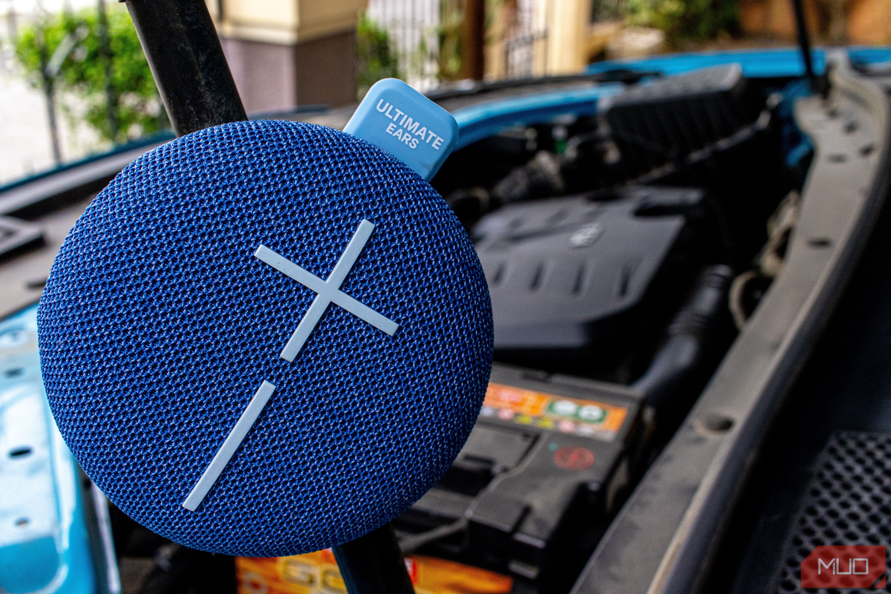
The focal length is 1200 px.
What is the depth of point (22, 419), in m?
0.53
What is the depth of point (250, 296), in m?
0.36
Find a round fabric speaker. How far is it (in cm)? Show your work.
Pixel: (265, 338)
Edge pixels: (44, 370), (490, 306)
Span in pixels = sqrt((490 - 44)^2 + (370 - 306)^2) = 451 px
True span: about 13.8 cm
Distance from the camera = focal length * true span / span in pixels = 1200 * 13.8 / 451 = 36.7 cm
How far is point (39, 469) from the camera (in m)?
0.51
